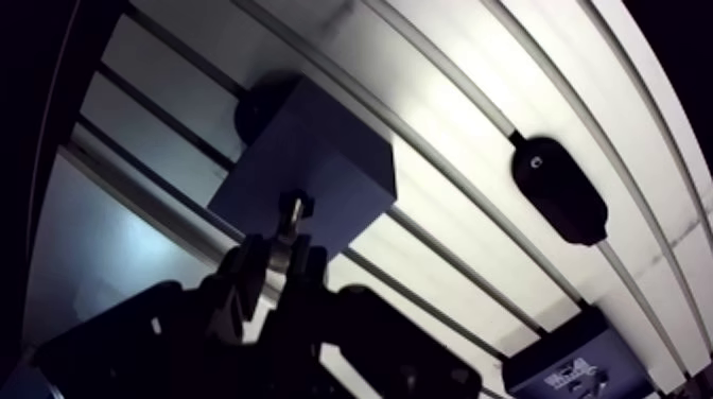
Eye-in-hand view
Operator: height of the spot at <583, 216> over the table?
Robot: around 1.4 inches
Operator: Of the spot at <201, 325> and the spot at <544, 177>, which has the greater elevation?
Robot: the spot at <201, 325>
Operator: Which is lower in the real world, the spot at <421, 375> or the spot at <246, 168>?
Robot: the spot at <246, 168>
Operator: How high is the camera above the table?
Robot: around 9.9 inches
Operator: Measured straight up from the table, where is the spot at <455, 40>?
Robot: around 0.0 inches
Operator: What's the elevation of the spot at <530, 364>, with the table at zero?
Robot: around 0.7 inches
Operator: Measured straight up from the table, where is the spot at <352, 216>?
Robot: around 2.8 inches
